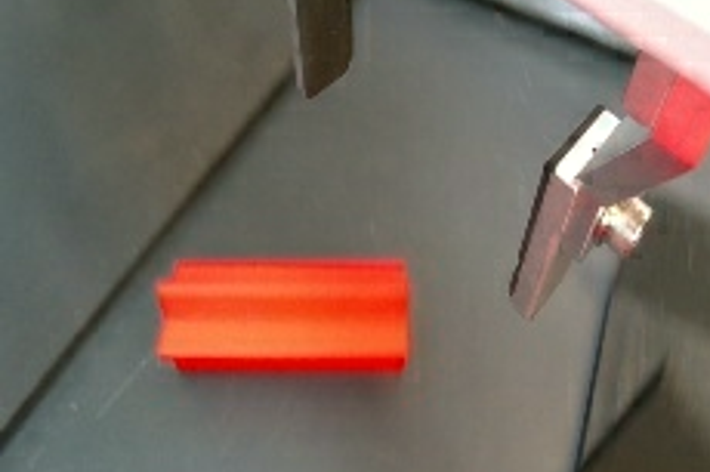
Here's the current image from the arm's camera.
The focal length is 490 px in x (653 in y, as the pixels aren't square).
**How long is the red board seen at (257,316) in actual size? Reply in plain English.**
The span of the red board seen at (257,316) along its longest direction is 9.9 centimetres.

